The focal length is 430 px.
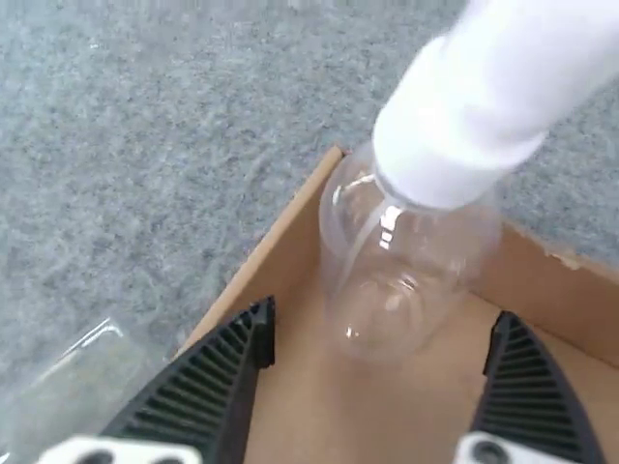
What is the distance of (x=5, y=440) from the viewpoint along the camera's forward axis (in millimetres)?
159

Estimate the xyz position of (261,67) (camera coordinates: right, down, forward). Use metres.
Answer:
(-0.032, -0.093, 0.247)

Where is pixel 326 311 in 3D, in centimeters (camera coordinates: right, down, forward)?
(0.3, 3.1, 17.2)

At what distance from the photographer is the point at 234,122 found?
0.748ft

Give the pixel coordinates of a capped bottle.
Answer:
[406, 280]

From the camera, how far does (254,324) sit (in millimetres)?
112

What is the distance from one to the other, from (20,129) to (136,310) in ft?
0.41

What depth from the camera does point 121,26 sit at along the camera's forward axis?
26.2cm

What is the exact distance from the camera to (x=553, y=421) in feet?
0.27

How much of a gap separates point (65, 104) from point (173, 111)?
0.06m

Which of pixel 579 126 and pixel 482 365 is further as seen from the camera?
pixel 579 126

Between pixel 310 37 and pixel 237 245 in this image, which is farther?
pixel 310 37

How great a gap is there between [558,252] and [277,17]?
0.21 meters

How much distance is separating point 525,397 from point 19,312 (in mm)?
190

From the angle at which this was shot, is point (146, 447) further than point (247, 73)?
No

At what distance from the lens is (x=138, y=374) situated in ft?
0.56

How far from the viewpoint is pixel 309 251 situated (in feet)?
0.58

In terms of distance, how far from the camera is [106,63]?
0.25 meters
